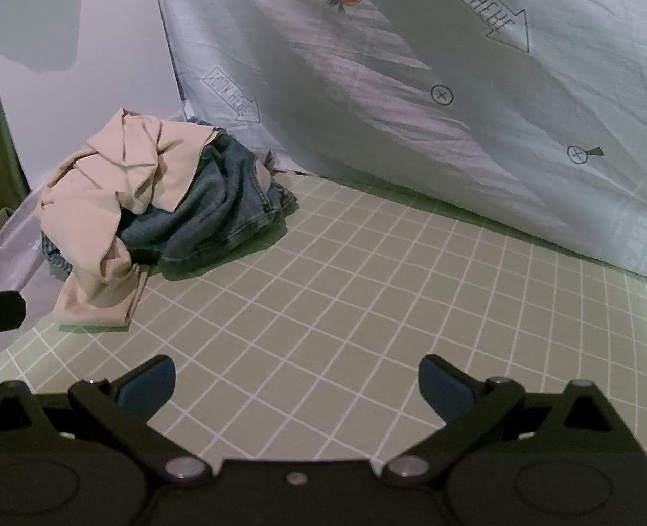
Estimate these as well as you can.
In the real scene, the spot at column 185, row 375 and the spot at column 58, row 49 are separated by 642mm, point to point.
Of the spot at column 4, row 86 and the spot at column 7, row 185, the camera is farther from the spot at column 7, row 185.
The scene depth at the spot at column 58, row 49 is 498mm.
The 3D distance between the spot at column 175, row 135 and the spot at column 82, row 135 comes to 320mm.
Looking through the camera, the spot at column 82, row 135 is about 595mm away.
